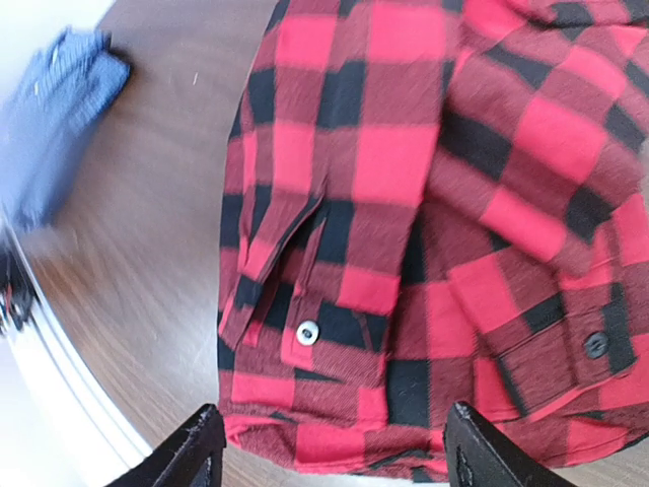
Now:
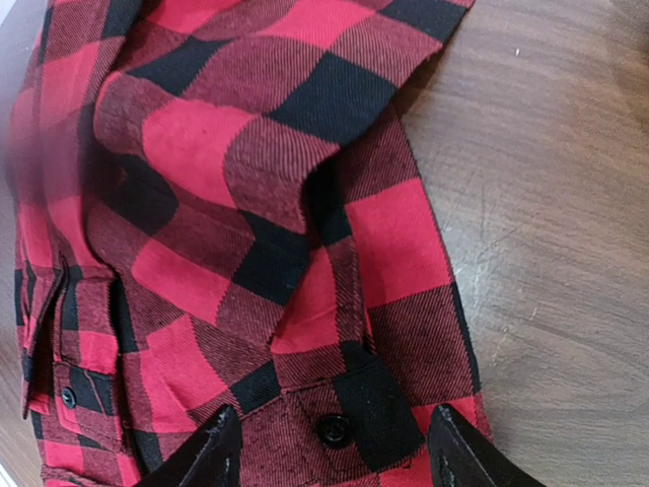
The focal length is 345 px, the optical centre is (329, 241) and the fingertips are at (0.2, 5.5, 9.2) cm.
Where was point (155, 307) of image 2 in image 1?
[464, 244]
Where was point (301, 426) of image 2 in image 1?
[576, 341]
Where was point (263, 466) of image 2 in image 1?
[540, 376]
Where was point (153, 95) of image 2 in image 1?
[526, 85]
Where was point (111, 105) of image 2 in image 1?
[482, 77]
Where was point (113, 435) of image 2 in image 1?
[371, 372]
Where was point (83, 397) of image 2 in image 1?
[336, 333]
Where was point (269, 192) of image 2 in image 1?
[621, 180]
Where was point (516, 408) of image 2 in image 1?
out of view
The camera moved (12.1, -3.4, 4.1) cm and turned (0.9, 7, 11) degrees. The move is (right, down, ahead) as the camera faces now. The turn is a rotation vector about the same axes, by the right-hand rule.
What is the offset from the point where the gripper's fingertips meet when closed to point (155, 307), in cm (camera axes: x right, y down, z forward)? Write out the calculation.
Match in image 1: (464, 244)
Lens distortion: too large to triangulate
Depth ≈ 13.4 cm
Right of the camera ≈ -7.5 cm
Down from the camera ≈ 2.9 cm
Offset = (right, down, depth) − fingertips = (-7.5, 2.9, 13.4) − (0.2, 5.5, 9.2) = (-7.7, -2.6, 4.2) cm
Between the fingers? no
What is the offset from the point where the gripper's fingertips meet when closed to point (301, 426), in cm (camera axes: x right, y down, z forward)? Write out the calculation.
Match in image 1: (576, 341)
Lens distortion: too large to triangulate
Depth ≈ 10.6 cm
Right of the camera ≈ -1.0 cm
Down from the camera ≈ 6.3 cm
Offset = (right, down, depth) − fingertips = (-1.0, 6.3, 10.6) − (0.2, 5.5, 9.2) = (-1.2, 0.8, 1.4) cm
Between the fingers? maybe
